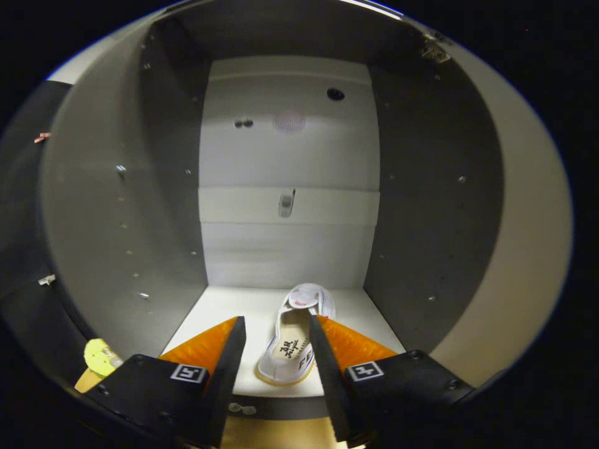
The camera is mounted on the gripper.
the shoe cabinet at <124, 206> depth value = 5.9 inches
deeper object, the point at <398, 320> vs the point at <251, 226> = the point at <251, 226>
front-most of the point at <239, 103>, the point at <158, 217> = the point at <158, 217>
depth reading for the point at <313, 125> = 13.3 inches
the point at <362, 227> depth value = 15.3 inches
3D dist the shoe cabinet at <124, 206> to the point at <398, 320> = 16.2 inches
